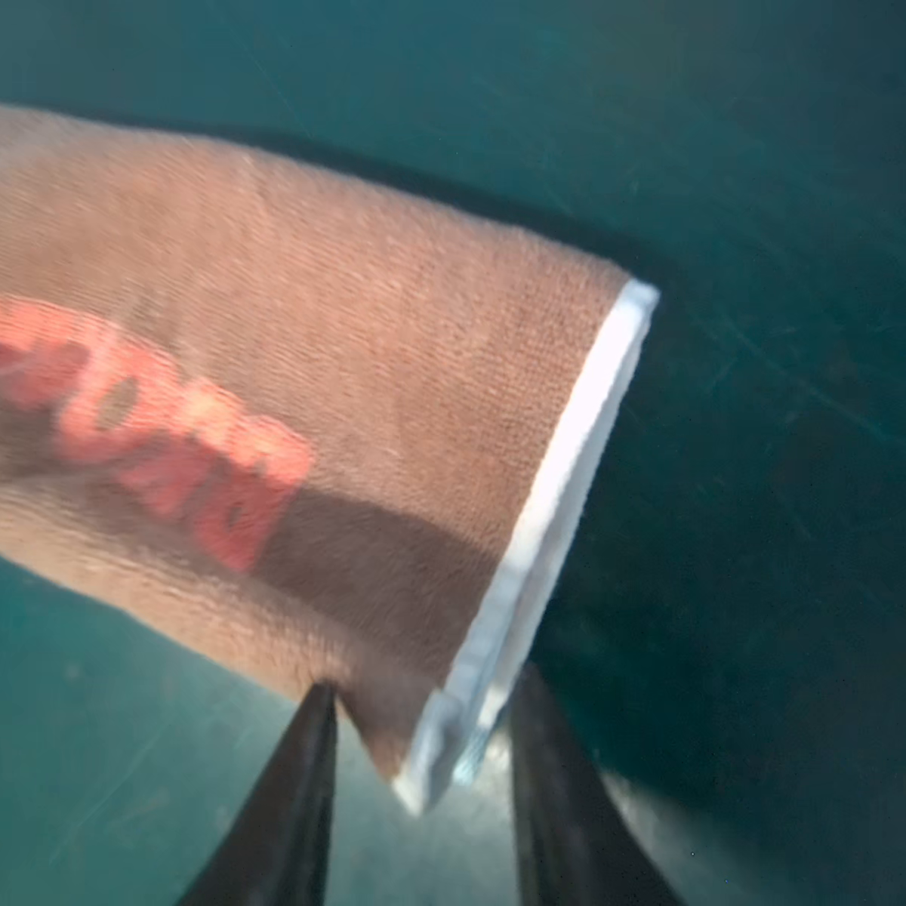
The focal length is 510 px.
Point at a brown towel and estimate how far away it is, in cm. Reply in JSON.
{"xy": [250, 388], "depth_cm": 13.8}
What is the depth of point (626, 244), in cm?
12.2
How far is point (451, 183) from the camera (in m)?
0.139
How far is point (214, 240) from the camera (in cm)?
14.4
